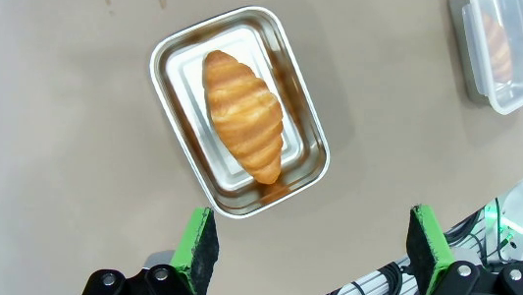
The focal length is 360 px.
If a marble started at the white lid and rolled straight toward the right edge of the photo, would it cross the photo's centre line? no
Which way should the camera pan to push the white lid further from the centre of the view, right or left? left
